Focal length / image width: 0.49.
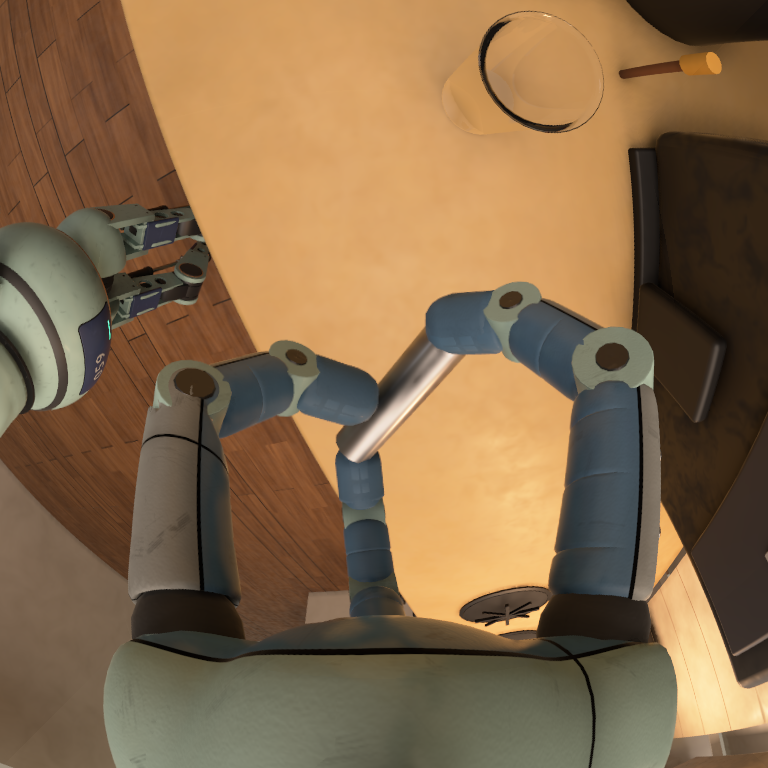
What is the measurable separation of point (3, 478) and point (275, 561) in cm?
271.3

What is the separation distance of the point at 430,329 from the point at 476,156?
0.908 feet

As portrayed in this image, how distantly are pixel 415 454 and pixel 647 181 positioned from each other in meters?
0.444

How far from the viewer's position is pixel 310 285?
0.370 metres

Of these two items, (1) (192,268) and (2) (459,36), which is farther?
(1) (192,268)

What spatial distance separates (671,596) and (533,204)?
128.4cm

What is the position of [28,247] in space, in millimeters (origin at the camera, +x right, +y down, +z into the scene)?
(-496, -190, 330)

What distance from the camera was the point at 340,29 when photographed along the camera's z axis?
0.222 m

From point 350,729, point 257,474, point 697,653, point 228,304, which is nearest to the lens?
point 350,729

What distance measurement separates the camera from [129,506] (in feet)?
7.309

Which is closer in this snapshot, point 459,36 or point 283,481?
point 459,36

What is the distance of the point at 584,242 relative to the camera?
335mm

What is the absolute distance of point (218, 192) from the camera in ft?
1.013

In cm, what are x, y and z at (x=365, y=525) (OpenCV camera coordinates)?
(-0.7, 5.3, 13.5)

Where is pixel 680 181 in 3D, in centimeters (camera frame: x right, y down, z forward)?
(27.4, -18.7, 23.3)

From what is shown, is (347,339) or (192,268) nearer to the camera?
(347,339)

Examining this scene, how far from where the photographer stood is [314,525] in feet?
7.251

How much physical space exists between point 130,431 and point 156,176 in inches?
54.93

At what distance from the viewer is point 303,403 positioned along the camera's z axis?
0.344ft

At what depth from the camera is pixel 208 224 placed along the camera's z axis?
0.327 m

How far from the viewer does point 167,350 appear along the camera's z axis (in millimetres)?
1478

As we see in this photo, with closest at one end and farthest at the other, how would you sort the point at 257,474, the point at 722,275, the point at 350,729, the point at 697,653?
the point at 350,729
the point at 722,275
the point at 697,653
the point at 257,474

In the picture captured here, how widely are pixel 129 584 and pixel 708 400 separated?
41.9cm
